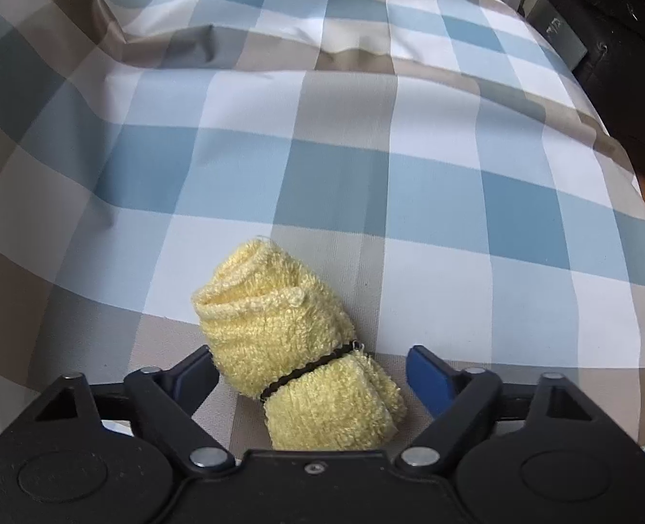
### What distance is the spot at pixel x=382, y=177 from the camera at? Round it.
20 centimetres

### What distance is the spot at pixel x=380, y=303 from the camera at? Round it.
17 centimetres

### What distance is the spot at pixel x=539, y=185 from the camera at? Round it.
21 centimetres

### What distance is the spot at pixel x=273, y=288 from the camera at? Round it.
12 centimetres

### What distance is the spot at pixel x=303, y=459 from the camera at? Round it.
6 centimetres

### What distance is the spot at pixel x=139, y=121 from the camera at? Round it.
21 centimetres

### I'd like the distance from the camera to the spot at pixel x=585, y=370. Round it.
16 centimetres

